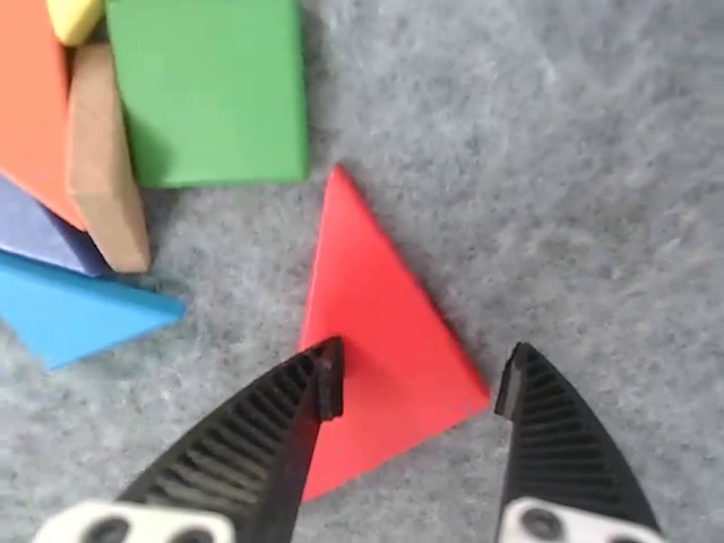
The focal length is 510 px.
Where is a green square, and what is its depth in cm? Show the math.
Location: (209, 74)
Opposite edges: (121, 94), (303, 85)
Span in the image = √((303 - 121)² + (94 - 85)²) = 182 px
True span ≈ 3.4 cm
Distance = focal length · true span / span in the image = 510 · 3.4 / 182 = 9.5 cm
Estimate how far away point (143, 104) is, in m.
0.098
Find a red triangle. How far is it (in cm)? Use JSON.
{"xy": [413, 385], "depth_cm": 12.7}
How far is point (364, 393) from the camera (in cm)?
12.8
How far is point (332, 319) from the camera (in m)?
0.121
